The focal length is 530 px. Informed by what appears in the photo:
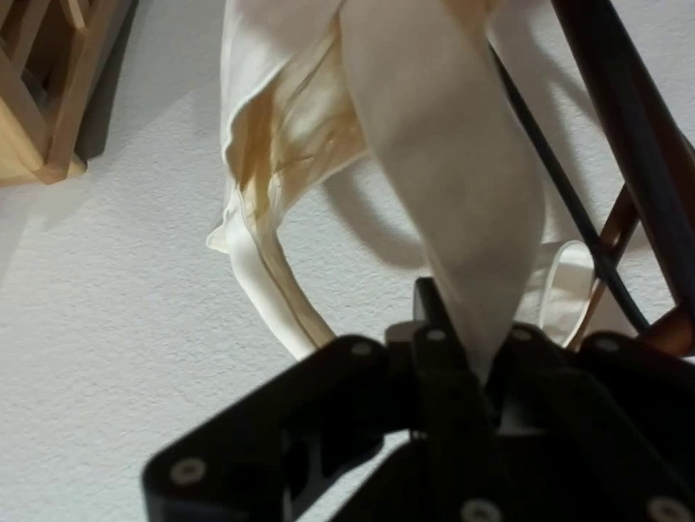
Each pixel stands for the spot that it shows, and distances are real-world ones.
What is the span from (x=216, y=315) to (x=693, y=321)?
0.467 meters

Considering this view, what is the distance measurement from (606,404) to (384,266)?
0.499m

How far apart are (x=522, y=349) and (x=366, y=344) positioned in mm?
36

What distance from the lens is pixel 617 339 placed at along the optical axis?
120 millimetres

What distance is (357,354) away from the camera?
117mm

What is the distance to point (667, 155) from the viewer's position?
310mm

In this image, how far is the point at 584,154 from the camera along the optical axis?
630 millimetres

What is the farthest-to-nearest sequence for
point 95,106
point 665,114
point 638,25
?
point 95,106, point 638,25, point 665,114

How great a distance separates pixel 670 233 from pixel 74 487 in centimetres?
55.2

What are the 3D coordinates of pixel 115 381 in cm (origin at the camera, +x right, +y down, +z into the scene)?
(-25.2, 13.1, 57.8)

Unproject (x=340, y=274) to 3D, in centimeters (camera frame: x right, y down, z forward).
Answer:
(-0.8, 1.5, 59.8)

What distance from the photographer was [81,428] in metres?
0.554

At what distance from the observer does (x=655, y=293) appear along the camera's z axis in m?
0.517

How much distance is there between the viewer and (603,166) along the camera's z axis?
0.615 metres

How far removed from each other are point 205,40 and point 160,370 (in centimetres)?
62.5

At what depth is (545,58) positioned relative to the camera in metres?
0.733

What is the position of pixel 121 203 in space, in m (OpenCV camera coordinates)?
(-0.311, -0.080, 0.737)

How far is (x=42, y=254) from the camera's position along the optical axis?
2.327 feet

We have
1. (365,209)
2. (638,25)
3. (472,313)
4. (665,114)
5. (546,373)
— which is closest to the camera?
(546,373)

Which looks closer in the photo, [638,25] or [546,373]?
[546,373]

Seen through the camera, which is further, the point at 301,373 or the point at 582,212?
the point at 582,212

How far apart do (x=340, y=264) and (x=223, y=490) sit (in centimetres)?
52.3
